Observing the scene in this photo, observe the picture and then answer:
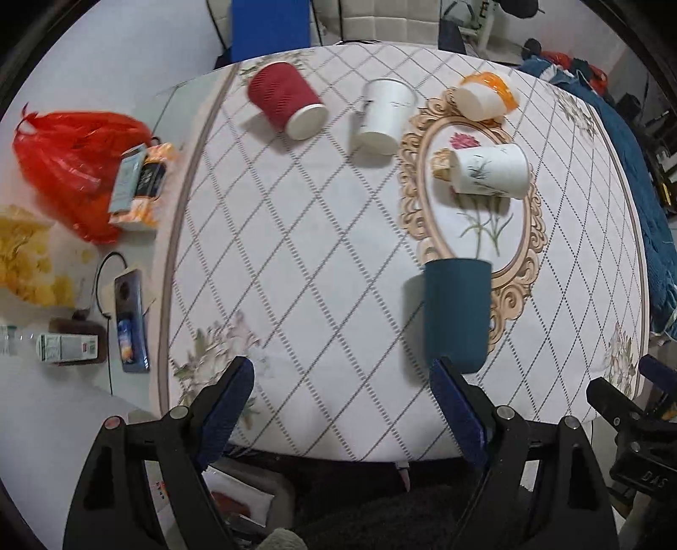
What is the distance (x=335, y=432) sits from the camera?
26.4 centimetres

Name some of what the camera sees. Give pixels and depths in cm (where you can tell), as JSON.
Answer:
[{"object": "red cup", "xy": [286, 102], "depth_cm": 25.7}, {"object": "dark teal cup", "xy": [457, 313], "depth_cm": 21.3}, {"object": "red bag", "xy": [72, 169]}, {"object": "white cup", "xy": [385, 114], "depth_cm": 24.7}, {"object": "orange-and-white cup", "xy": [487, 95], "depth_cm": 23.8}, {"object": "table", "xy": [296, 254], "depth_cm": 29.4}]

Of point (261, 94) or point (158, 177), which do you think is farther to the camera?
point (158, 177)

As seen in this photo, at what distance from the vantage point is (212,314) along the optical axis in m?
0.296

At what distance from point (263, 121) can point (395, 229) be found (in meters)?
0.263

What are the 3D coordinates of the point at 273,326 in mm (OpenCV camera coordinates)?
(-76, 45, 286)

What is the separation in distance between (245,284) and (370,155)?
0.737ft

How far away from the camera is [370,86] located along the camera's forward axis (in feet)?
0.823

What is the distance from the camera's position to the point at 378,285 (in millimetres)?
281

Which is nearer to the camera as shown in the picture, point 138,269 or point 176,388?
point 176,388

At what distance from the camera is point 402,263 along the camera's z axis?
0.924 ft

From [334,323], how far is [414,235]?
5.28 inches

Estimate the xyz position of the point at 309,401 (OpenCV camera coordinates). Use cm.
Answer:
(-3.4, 12.9, 27.1)

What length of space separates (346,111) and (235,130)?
175 millimetres

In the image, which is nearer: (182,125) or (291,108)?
(291,108)

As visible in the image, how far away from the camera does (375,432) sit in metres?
0.259

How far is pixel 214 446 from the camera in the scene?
0.223ft

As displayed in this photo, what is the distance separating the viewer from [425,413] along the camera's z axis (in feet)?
0.843
